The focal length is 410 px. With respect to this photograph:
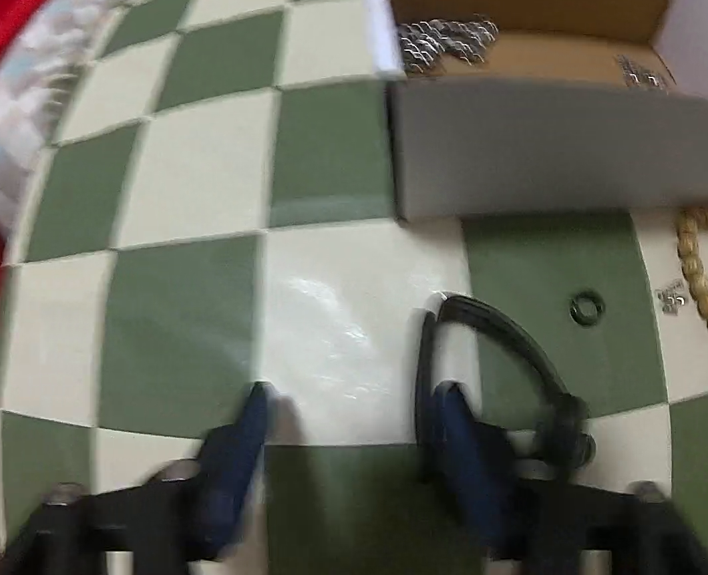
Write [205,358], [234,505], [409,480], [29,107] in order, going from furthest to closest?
[29,107] > [205,358] > [409,480] > [234,505]

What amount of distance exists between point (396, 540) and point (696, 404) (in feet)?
0.405

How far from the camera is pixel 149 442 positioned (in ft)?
0.437

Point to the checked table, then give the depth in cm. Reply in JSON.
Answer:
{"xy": [191, 178], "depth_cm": 16.9}

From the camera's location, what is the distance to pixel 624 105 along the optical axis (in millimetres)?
84

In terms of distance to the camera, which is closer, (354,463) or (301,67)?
(354,463)

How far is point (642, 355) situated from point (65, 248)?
25.8 centimetres

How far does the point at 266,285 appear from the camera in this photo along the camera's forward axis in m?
0.147

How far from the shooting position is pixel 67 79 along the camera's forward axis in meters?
0.250

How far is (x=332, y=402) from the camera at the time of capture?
0.132 metres

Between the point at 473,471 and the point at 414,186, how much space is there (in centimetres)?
8.6

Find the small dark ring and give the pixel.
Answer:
(587, 308)

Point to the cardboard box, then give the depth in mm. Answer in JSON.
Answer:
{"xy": [571, 151], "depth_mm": 107}

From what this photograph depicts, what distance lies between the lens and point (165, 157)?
0.576 feet

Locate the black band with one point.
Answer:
(495, 332)

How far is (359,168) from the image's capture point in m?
0.159

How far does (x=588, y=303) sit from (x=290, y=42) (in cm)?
19.3

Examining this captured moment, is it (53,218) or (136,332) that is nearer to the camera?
(136,332)

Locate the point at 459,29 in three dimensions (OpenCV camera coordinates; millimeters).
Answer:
(54, -131, 173)

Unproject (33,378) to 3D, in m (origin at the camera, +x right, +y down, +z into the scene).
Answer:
(-0.152, 0.044, 0.147)

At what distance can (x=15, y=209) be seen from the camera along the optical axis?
0.233m
